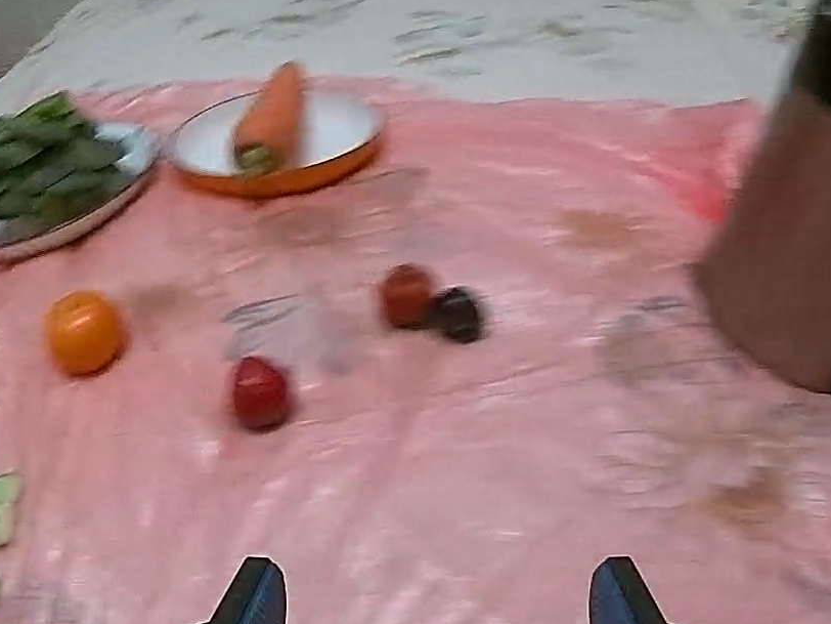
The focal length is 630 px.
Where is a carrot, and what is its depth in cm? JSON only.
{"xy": [273, 117], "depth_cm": 40.9}
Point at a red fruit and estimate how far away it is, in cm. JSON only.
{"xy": [261, 393], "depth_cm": 27.4}
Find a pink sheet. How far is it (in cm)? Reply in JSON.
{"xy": [430, 537], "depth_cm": 24.5}
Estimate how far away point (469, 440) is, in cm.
27.8
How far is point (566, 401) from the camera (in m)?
0.296
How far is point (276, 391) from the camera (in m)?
0.276
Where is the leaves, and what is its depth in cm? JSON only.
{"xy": [46, 163], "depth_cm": 34.9}
